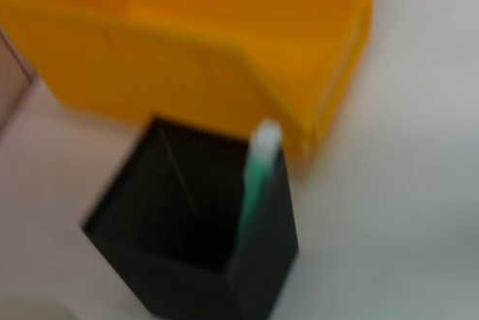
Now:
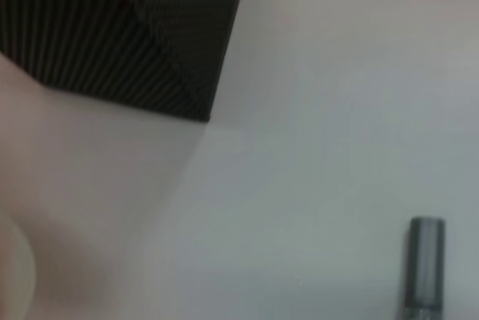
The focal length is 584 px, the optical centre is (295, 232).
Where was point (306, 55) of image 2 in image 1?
[329, 311]
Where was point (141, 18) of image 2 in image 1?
[232, 297]
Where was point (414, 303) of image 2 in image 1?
out of view
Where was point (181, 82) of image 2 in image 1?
out of view
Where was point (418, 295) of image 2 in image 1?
out of view
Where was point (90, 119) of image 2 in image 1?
out of view
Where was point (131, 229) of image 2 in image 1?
out of view
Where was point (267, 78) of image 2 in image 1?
out of view
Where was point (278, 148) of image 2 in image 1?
out of view
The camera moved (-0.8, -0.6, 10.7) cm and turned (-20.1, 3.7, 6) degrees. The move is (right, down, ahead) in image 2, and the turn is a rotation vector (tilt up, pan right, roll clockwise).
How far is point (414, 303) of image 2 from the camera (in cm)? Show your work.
In image 1: out of view, so can't triangulate
Depth by eye ≈ 20.9 cm
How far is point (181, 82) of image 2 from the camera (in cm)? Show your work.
In image 1: out of view, so can't triangulate
Depth by eye ≈ 19.4 cm
